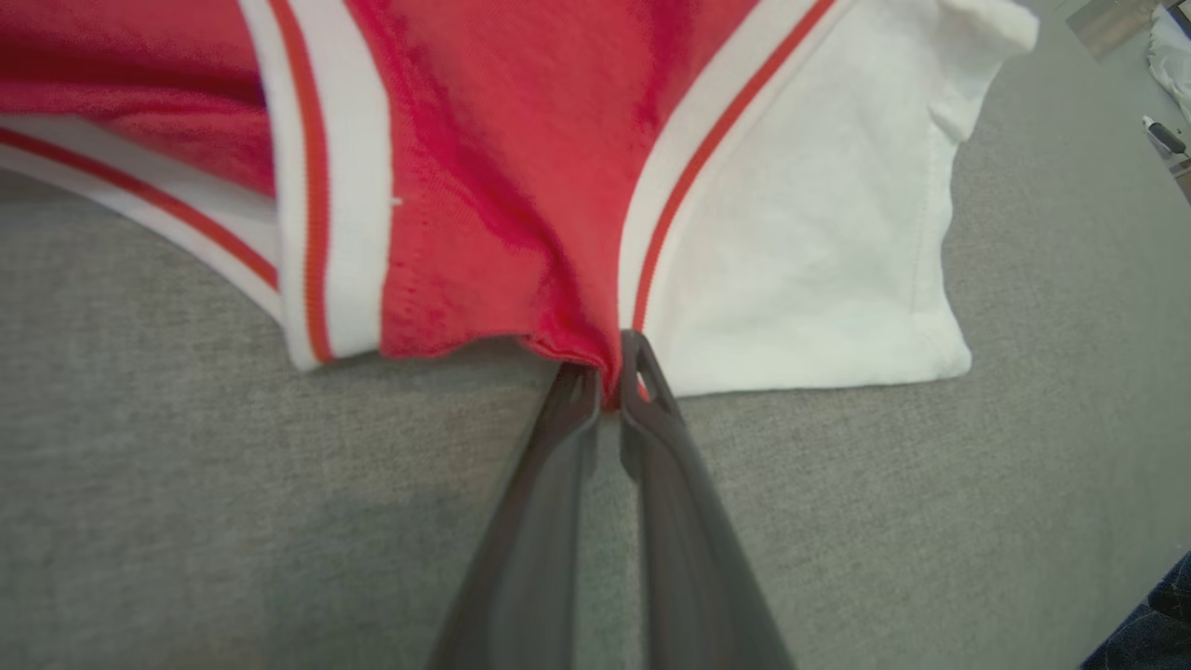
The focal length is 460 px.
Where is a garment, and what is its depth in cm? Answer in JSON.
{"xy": [564, 173], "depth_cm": 9.6}
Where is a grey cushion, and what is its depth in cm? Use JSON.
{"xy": [246, 501], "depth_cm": 8.0}
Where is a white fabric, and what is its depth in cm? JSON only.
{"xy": [800, 299], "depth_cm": 12.9}
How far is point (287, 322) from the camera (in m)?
0.083
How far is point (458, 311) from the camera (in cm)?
8.8
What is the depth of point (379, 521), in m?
0.086
